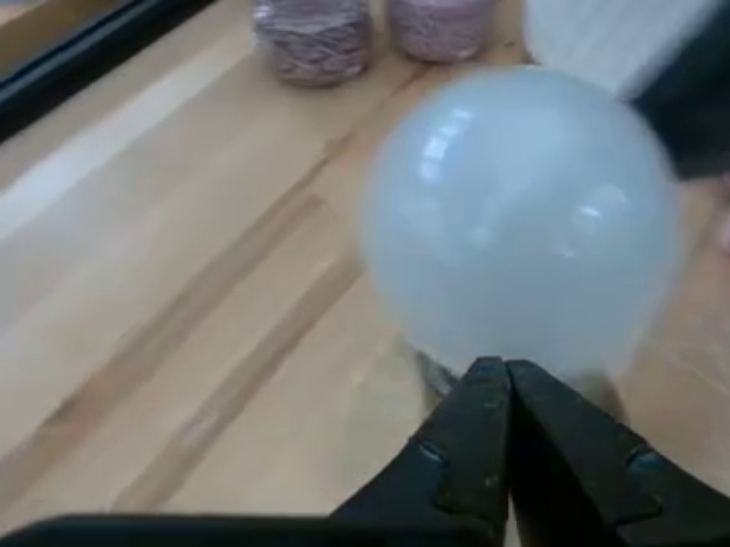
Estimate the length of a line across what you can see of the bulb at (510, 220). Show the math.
Real size ≈ 6.1 cm
Endpoints: (364, 209), (678, 233)
Size in pixels = √((678 − 364)² + (233 − 209)²) = 315 px
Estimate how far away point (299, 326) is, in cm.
26.3
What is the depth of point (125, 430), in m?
0.24
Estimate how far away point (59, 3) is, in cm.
39.3
